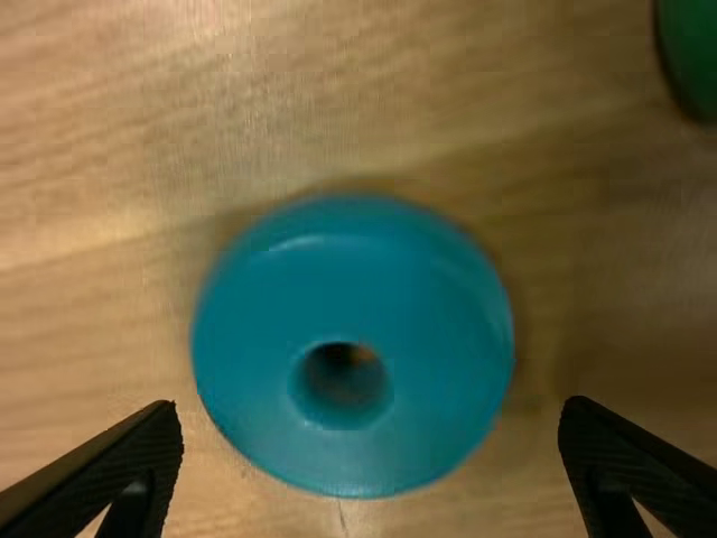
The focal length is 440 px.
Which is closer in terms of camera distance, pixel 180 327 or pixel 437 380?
pixel 437 380

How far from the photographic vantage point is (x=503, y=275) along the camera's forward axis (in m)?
0.091

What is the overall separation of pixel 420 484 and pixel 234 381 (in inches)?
1.66

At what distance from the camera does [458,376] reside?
0.077m

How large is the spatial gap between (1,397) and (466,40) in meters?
0.138

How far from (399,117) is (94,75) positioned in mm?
58

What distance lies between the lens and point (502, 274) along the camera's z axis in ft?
0.297

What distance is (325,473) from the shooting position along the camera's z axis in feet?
0.286

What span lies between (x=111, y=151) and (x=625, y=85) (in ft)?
0.319

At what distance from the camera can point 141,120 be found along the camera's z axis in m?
0.084

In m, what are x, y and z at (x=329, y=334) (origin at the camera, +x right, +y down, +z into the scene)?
(-0.006, 0.012, 0.076)

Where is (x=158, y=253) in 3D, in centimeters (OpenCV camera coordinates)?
(-4.4, -0.3, 9.4)

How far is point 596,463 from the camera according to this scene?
6.6 cm

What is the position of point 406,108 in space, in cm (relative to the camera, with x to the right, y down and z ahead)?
(0.8, -2.9, 8.0)

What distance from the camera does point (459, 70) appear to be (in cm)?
7.7

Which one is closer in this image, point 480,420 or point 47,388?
point 480,420

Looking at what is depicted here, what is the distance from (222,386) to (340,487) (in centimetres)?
3.2

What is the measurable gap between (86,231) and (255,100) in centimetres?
4.8

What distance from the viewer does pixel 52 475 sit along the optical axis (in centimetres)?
6.2

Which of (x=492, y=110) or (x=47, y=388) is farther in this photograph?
(x=47, y=388)

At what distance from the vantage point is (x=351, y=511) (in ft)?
0.388
